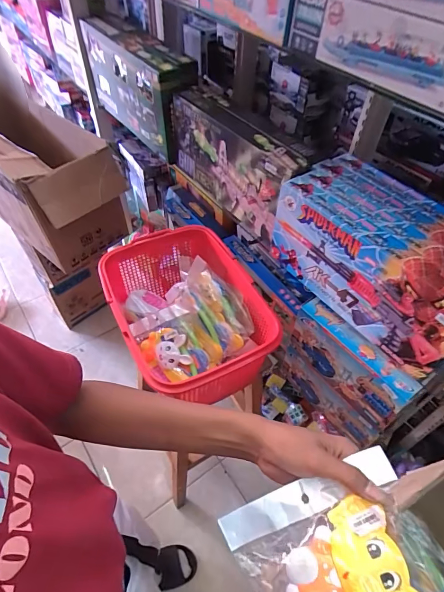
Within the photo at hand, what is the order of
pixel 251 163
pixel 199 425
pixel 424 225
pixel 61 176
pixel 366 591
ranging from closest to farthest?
pixel 366 591, pixel 199 425, pixel 424 225, pixel 251 163, pixel 61 176

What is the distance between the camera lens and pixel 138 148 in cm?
133.1

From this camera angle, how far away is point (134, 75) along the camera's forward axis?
97.6cm

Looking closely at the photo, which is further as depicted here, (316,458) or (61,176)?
(61,176)

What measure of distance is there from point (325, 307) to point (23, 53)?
222.0 centimetres

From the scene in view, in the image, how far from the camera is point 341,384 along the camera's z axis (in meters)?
0.786

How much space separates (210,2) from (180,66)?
9.97 inches

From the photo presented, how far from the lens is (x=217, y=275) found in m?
0.877

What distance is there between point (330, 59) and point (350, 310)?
425 millimetres

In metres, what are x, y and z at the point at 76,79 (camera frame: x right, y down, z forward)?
(-0.577, -0.859, 1.419)

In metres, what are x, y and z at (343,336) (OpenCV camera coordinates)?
(0.249, 0.084, 0.733)

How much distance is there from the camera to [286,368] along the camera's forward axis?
0.953 meters

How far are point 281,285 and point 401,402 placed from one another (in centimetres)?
42.9

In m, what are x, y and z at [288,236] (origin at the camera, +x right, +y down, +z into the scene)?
(0.140, -0.127, 0.757)

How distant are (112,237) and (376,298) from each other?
3.023ft

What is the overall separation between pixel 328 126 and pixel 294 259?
18.91 inches

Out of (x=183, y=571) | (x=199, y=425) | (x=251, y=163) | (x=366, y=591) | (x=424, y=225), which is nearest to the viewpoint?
(x=366, y=591)

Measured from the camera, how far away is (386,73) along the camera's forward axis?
479 mm

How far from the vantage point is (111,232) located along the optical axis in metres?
1.230

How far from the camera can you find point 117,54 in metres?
1.006

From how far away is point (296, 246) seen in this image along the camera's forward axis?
0.749 meters

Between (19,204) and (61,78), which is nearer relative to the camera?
(19,204)

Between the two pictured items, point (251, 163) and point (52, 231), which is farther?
point (52, 231)
